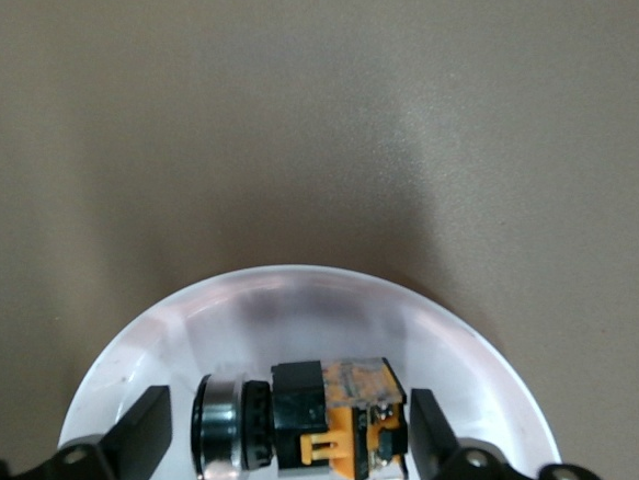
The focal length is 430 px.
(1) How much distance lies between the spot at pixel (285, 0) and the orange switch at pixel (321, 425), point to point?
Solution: Around 14.7 cm, point to point.
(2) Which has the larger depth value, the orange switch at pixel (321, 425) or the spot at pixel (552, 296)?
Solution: The more distant is the spot at pixel (552, 296).
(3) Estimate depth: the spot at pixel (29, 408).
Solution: It's 18.0 cm away.
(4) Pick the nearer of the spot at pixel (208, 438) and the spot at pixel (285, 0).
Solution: The spot at pixel (208, 438) is closer to the camera.
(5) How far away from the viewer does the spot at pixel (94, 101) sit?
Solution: Roughly 16.6 cm.
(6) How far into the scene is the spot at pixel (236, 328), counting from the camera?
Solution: It's roughly 16.3 cm from the lens.
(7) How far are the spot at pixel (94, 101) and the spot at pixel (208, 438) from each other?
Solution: I get 13.3 cm.
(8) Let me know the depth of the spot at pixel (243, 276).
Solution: I'd estimate 15.2 cm.
